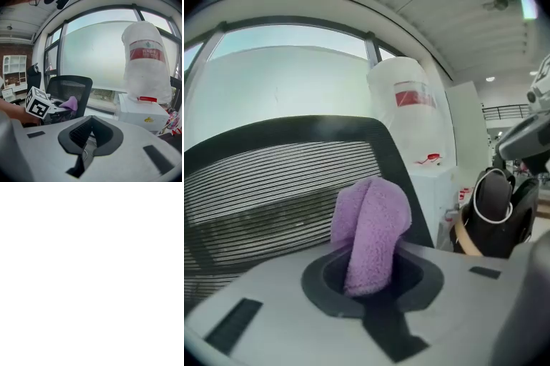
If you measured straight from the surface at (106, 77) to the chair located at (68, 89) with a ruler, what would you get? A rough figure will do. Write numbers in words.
Twenty-five inches.
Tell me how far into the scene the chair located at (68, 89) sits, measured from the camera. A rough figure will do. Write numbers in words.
Thirteen inches.
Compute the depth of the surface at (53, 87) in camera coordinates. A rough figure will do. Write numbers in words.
Seventeen inches.
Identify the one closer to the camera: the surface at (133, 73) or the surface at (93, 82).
The surface at (133, 73).
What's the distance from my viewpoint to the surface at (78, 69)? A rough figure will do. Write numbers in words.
Thirty-eight inches.
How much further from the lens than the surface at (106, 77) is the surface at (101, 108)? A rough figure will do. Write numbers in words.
Seven inches.
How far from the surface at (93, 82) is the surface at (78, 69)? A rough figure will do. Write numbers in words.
Sixteen inches.
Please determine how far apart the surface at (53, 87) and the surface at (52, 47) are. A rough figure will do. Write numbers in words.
Sixty-four inches.
